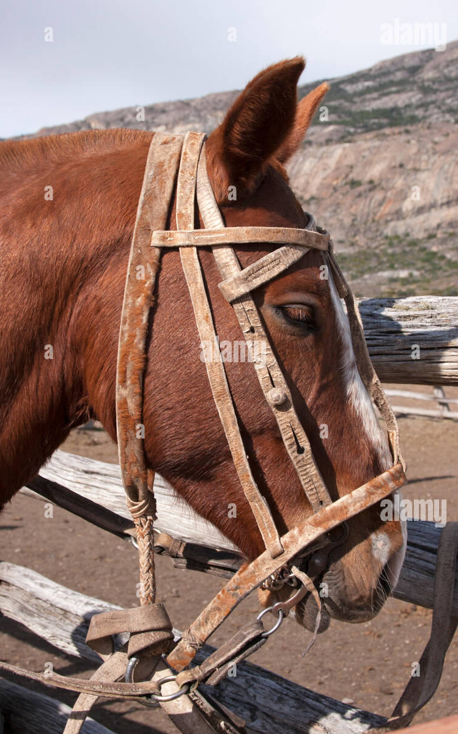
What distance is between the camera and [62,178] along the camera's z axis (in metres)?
1.81

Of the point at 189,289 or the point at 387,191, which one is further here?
the point at 387,191

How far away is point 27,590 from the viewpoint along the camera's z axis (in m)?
3.89

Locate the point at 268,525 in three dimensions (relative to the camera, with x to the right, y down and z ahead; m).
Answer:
(0.11, 0.44, 1.70)

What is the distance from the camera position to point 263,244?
170 centimetres

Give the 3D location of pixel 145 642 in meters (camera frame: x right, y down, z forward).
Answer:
(-0.24, 0.79, 1.75)

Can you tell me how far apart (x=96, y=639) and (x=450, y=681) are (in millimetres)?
3805

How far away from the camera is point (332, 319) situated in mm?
1750

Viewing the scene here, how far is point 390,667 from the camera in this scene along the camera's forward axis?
4.88 metres

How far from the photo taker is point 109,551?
7499mm

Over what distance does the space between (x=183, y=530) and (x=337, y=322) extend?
1722 millimetres

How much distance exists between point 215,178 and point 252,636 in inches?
51.8

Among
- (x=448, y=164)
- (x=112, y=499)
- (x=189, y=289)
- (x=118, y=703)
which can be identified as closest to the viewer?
(x=189, y=289)

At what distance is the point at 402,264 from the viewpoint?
42.1 meters

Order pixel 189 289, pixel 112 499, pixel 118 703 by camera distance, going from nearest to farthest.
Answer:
pixel 189 289 < pixel 112 499 < pixel 118 703

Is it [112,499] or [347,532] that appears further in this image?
[112,499]

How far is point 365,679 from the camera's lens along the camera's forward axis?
4725mm

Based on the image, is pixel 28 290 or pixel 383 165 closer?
pixel 28 290

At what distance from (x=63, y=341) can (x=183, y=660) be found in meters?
0.99

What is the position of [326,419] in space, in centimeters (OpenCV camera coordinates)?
(28, 15, 174)

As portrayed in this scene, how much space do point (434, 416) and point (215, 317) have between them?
522 inches

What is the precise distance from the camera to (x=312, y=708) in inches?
104

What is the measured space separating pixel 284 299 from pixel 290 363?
0.18 metres
